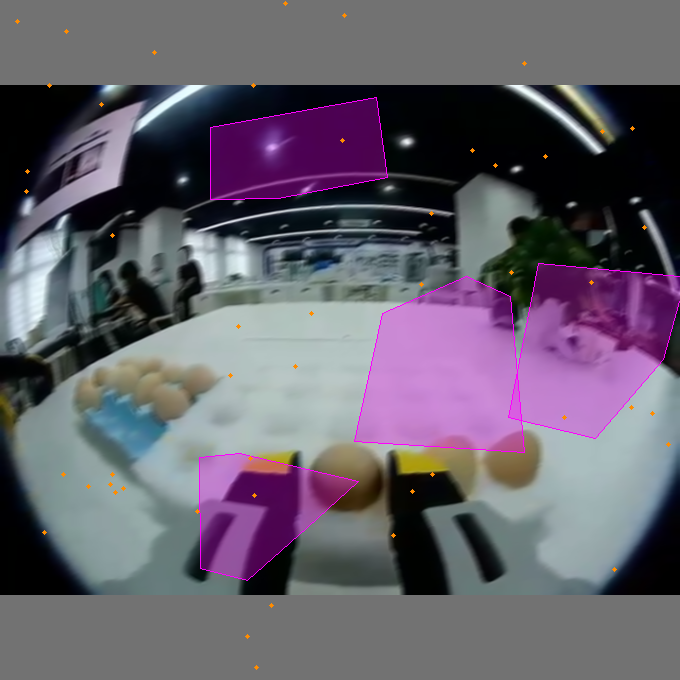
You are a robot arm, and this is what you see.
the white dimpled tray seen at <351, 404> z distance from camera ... 19.6 cm
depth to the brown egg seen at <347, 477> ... 9.2 cm
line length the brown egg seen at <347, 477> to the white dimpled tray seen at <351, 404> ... 10.5 cm
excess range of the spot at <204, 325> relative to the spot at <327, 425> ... 49.0 cm
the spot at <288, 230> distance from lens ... 505.9 cm
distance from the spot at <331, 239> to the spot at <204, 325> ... 521.1 cm
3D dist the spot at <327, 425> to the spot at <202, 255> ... 634.2 cm
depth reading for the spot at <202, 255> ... 467.2 cm
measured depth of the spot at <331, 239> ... 514.3 cm
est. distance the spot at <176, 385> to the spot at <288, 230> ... 586.7 cm
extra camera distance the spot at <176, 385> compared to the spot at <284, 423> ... 3.1 cm
